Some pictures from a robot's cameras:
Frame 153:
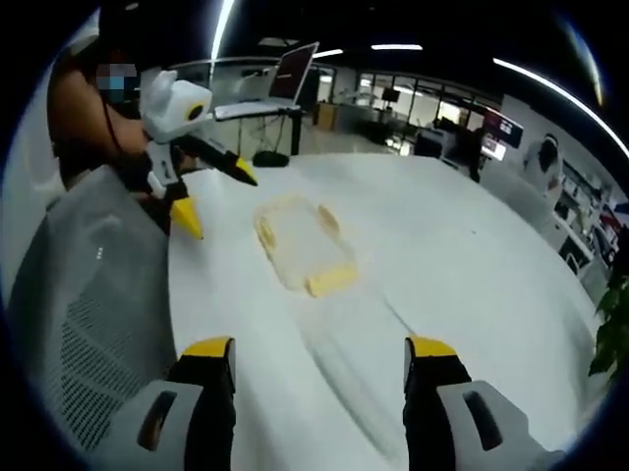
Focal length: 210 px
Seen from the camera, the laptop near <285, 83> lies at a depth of 58.9 centimeters.
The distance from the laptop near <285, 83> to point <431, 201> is 63.3 centimeters.
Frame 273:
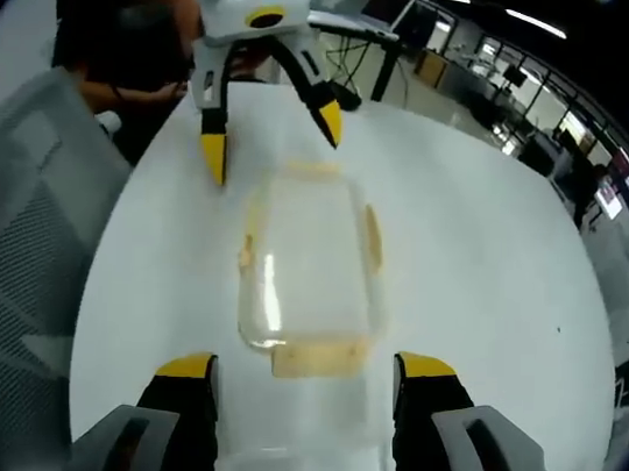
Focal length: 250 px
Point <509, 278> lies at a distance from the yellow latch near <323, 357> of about 27.4 centimeters.
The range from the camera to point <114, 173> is 19.9 centimeters.
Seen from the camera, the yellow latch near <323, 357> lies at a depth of 15.9 centimeters.
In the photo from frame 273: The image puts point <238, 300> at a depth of 17.1 centimeters.
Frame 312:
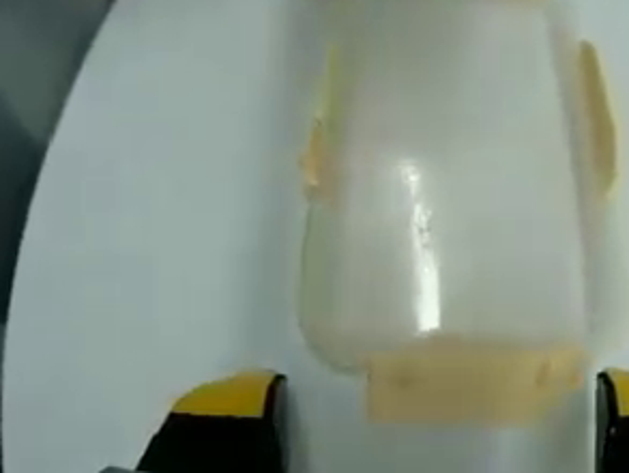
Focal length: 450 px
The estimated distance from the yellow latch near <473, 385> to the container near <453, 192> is 7.0 centimeters.
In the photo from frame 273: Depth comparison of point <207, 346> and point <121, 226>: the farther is point <121, 226>.
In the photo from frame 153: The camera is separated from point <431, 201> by 49.1 centimeters.
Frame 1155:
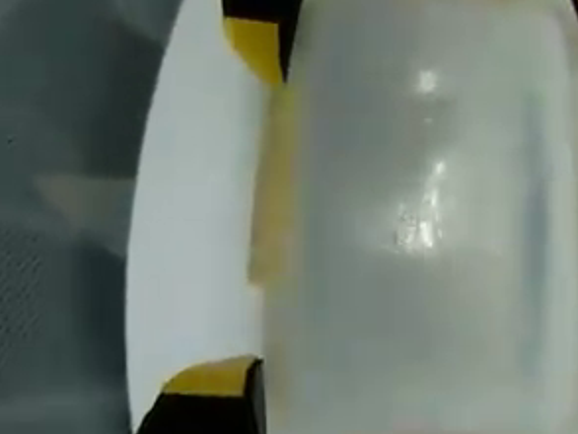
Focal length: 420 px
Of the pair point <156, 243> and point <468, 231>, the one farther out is point <156, 243>.
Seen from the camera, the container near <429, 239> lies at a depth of 16.7 centimeters.
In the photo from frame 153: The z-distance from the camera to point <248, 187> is 42.3 centimeters.
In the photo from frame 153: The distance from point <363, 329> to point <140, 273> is 29.2 centimeters.
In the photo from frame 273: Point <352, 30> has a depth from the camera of 37.0 centimeters.
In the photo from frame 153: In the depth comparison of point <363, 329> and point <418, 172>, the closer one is point <363, 329>.
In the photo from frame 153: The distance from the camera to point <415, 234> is 35.9 centimeters.
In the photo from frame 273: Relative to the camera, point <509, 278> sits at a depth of 25.1 centimeters.
